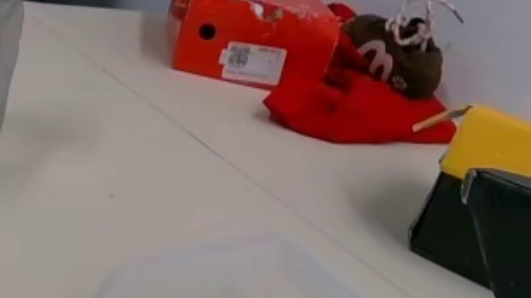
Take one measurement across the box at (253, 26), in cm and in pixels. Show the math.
Physical size ≈ 17.6 cm
Edge pixels: (170, 7), (336, 46)
Size in pixels = sqrt((336 - 170)^2 + (46 - 7)^2) = 171 px
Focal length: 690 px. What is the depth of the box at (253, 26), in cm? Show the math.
Depth = focal length * physical size / size in pixels = 690 * 17.6 / 171 = 71.0 cm
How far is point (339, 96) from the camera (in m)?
0.67
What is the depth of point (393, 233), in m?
0.49
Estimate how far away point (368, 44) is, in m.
0.80
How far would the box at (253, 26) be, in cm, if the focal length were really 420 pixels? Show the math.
Depth = focal length * physical size / size in pixels = 420 * 17.6 / 171 = 43.2 cm
